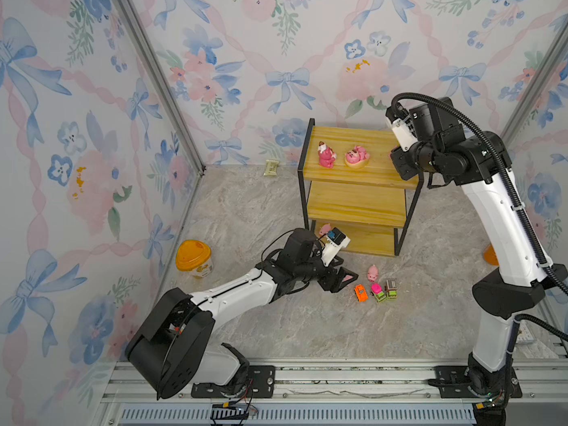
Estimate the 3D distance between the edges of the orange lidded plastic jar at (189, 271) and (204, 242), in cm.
8.9
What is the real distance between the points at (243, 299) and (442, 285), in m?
0.633
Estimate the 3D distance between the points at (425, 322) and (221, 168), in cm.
93.1
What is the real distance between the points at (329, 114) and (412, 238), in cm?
51.7
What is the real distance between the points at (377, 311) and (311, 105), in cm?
70.3
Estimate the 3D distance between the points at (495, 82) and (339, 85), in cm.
50.4
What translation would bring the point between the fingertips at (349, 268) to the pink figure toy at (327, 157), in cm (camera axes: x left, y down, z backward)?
6.1, -29.1, 11.2
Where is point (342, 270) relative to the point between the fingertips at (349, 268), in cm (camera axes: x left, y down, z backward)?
2.3, -1.8, 8.9
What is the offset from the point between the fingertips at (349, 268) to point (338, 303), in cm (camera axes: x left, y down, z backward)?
2.9, 11.4, -5.6
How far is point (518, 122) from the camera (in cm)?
104.7
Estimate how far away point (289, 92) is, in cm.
101.0
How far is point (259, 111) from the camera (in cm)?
106.1
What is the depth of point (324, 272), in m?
0.748
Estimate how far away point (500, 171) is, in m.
0.443
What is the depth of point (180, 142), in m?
1.118
